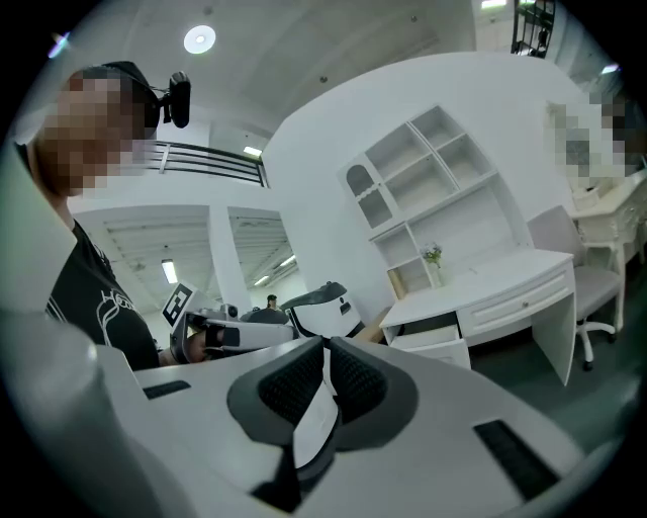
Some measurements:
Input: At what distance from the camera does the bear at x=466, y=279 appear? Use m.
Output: Not found.
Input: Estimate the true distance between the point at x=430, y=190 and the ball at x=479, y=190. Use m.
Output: Can't see any ball.
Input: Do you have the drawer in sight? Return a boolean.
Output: True
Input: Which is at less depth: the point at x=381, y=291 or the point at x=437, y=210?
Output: The point at x=437, y=210.
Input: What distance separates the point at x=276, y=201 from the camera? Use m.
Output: 2.3 metres.
